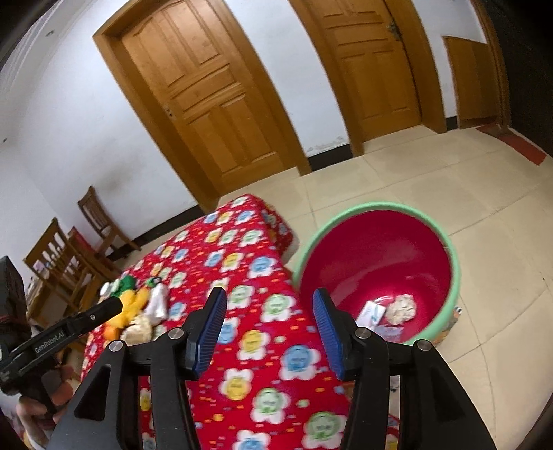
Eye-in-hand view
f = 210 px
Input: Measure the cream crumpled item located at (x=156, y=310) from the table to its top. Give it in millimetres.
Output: 31 millimeters
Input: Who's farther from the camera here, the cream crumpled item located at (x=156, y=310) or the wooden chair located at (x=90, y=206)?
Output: the wooden chair
